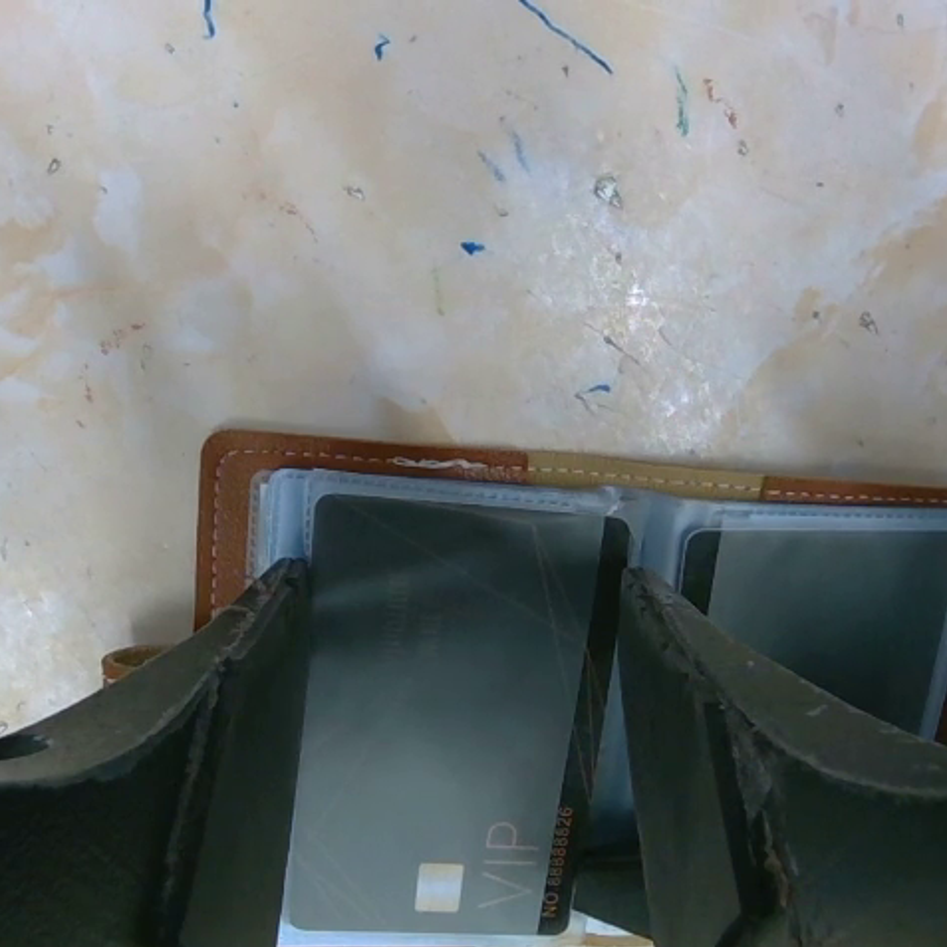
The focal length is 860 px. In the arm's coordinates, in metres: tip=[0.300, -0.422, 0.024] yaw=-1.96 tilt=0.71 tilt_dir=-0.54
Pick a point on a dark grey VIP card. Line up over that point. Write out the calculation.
Dark grey VIP card: at (463, 590)
Where the gripper would land: (466, 581)
Error right in the image ≈ 0.000 m
Error up in the image ≈ -0.002 m
Image right, in the arm's axes = (cos(yaw), sin(yaw)) = (cos(-1.96), sin(-1.96)) = (-0.379, -0.925)
Image up, in the arm's axes = (-sin(yaw), cos(yaw)) = (0.925, -0.379)
Move = error right × image right + error up × image up = 0.000 × (-0.379, -0.925) + (-0.002) × (0.925, -0.379) = (-0.002, 0.001) m
Target = tip + move = (0.300, -0.422) + (-0.002, 0.001) = (0.298, -0.421) m
Distance to move = √((-0.002)² + 0.001²) = 0.002 m
Lined up before the move (within 0.02 m)? 0.002 < 0.02, so yes
